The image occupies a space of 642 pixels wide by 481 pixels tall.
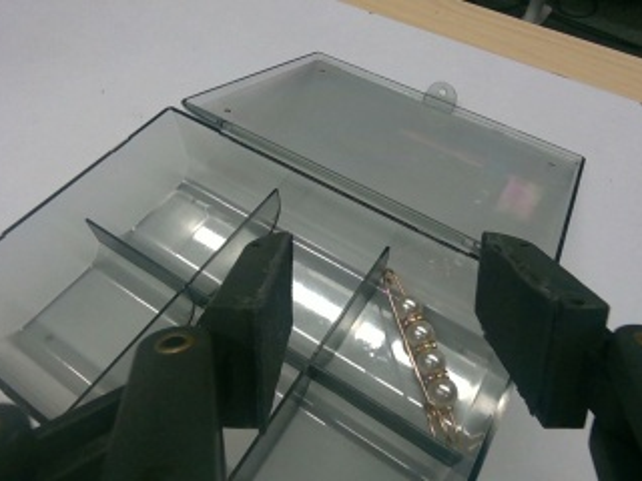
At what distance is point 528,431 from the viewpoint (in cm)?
16.4

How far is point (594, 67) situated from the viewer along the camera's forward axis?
1.069 ft

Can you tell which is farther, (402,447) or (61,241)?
(61,241)

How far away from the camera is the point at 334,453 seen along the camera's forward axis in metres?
0.16

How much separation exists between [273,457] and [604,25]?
1971 mm

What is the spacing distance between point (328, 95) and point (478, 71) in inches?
4.25

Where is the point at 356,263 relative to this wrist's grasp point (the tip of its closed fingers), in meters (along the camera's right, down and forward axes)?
(0.001, 0.004, 0.093)

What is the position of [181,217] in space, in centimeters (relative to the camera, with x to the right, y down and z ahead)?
(-7.0, -1.2, 22.5)

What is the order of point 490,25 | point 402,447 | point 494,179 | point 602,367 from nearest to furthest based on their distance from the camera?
point 602,367 < point 402,447 < point 494,179 < point 490,25

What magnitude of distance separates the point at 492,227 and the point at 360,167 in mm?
79

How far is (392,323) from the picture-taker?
18.9 centimetres

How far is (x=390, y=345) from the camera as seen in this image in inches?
7.21

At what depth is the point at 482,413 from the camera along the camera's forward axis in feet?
0.55

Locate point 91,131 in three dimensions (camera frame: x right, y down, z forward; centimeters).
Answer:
(-13.5, -6.5, 26.5)

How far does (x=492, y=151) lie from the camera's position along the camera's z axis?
24.9 cm

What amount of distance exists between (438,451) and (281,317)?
10.1 cm

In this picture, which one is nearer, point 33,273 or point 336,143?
point 33,273

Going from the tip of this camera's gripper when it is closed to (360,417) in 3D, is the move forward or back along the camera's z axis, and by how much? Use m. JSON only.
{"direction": "forward", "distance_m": 0.054}

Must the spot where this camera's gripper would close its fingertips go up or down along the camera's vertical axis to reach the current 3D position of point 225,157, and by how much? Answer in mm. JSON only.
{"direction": "up", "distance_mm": 46}

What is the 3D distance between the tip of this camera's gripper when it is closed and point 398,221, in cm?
6.2

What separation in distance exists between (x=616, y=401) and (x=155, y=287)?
18.3 cm

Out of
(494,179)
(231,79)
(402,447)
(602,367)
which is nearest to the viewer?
(602,367)

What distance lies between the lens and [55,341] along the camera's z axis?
19.0cm

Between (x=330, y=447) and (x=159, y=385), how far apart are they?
0.12 m

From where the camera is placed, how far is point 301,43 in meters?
0.31

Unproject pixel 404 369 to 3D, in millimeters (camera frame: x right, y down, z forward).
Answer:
(34, 53, 177)
